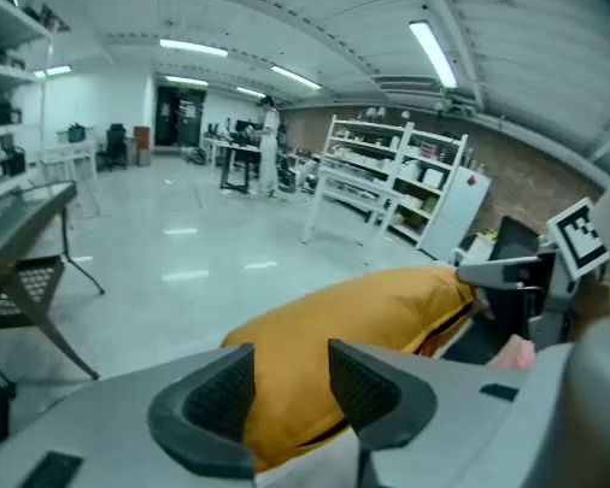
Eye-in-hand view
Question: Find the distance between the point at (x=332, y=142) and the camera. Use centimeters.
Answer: approximately 421.8 centimeters

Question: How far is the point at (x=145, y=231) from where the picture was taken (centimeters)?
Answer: approximately 126.1 centimeters

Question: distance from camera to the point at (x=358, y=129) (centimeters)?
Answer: approximately 369.4 centimeters

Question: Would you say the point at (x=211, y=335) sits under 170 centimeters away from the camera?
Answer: yes

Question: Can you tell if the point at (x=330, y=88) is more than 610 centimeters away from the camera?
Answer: no

